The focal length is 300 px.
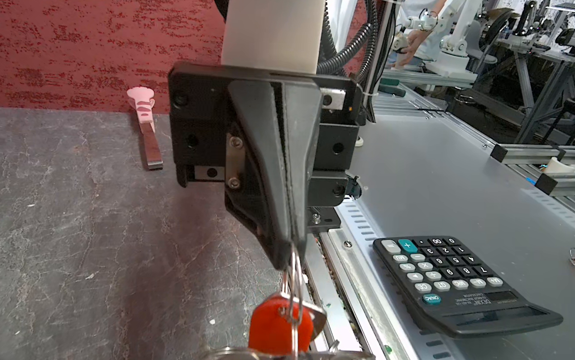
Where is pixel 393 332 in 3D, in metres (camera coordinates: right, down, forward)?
(0.099, 0.132, 0.275)

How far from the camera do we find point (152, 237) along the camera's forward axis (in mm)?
338

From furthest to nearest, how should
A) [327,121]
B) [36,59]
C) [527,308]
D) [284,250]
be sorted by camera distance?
1. [36,59]
2. [527,308]
3. [327,121]
4. [284,250]

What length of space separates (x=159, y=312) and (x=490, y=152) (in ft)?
2.331

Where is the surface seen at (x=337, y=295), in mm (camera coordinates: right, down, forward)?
(52, 111, 309)

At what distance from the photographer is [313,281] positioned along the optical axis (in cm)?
31.5

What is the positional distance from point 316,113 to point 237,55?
0.052 metres

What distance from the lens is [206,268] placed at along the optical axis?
1.023ft

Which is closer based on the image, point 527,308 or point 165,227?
point 527,308

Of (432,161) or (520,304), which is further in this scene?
(432,161)

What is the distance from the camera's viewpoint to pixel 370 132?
0.667m

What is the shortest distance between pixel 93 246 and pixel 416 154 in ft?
1.821

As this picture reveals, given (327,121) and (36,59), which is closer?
(327,121)

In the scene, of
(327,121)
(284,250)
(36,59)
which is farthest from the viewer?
(36,59)

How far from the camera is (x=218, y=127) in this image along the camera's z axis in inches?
6.34

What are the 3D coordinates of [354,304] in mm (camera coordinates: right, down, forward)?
(67, 116, 300)

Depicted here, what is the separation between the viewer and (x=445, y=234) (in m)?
0.406

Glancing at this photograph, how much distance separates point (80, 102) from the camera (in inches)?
24.65

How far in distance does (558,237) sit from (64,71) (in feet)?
2.862

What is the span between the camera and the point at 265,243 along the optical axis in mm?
115

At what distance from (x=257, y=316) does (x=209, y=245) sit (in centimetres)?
25.0

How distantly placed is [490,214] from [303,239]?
47.7 centimetres

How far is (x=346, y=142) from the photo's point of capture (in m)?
0.178
